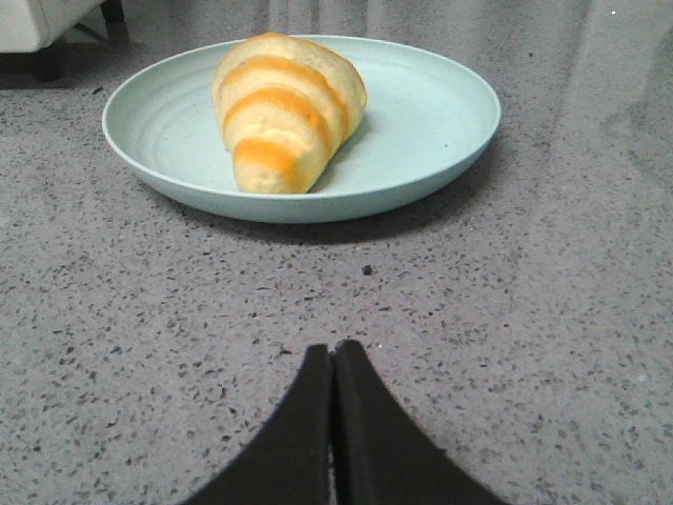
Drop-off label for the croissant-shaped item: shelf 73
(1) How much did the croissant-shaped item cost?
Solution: I can't tell its price from the photo.
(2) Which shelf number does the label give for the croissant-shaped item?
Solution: The label gives shelf 73.
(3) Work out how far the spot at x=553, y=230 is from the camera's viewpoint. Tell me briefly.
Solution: Looks like 226 mm.
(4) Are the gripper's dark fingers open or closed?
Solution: The gripper is closed, with its fingertips together.
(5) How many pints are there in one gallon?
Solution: There are 8 pints in one gallon.
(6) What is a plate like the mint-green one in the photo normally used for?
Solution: It is normally used for serving or holding food.
